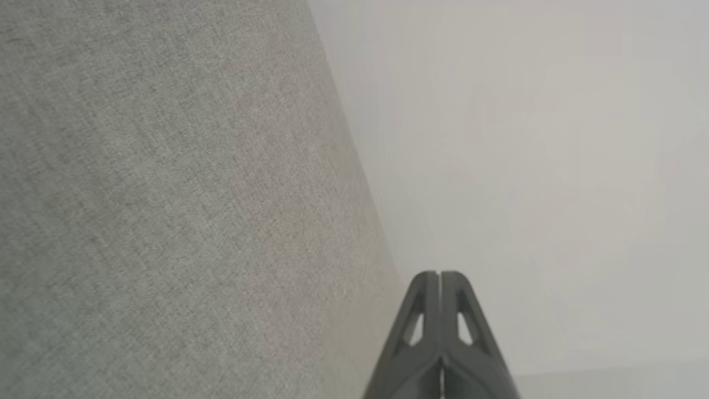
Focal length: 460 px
closer to camera (pixel (299, 323) vs pixel (60, 309)): Pixel (60, 309)
point-to-point distance pixel (299, 323)–pixel (60, 309): 14 centimetres
depth at pixel (257, 91): 28 centimetres
pixel (330, 328) depth: 31 centimetres
pixel (10, 119) depth from viewpoint: 15 centimetres
pixel (243, 347) observed depth: 23 centimetres
viewer distance to pixel (0, 380): 14 centimetres
